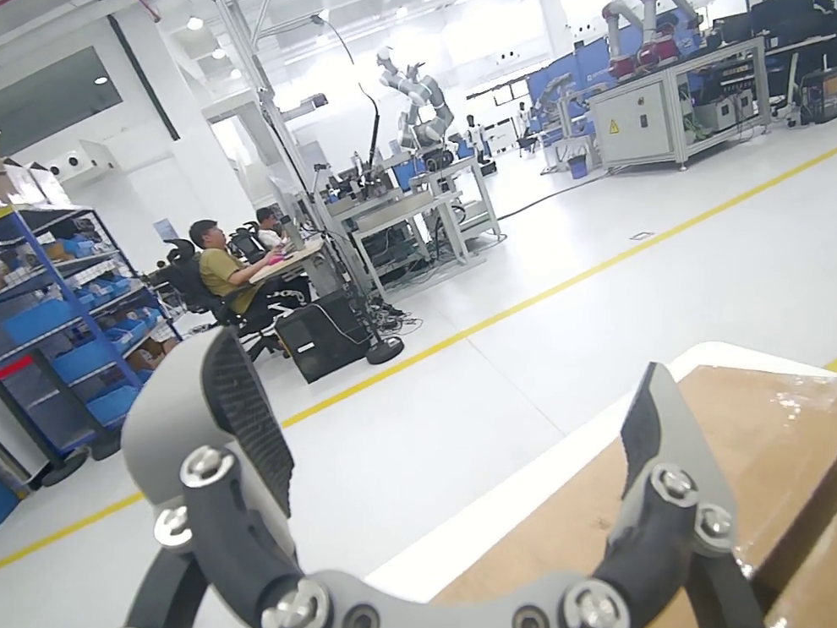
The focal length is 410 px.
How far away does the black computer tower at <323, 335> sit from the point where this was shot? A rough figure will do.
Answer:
Around 261 centimetres.
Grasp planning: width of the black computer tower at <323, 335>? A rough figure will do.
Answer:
It's about 49 centimetres across.
